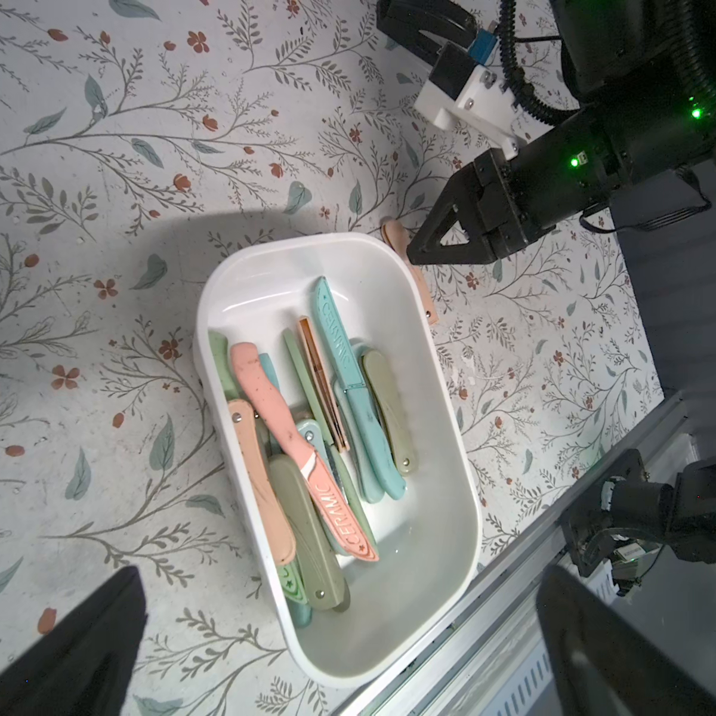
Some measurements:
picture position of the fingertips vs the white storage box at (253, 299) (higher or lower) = Lower
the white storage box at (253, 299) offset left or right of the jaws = Left by 6.1 centimeters
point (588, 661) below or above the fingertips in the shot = Below
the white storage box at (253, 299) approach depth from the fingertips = 21.5 centimeters
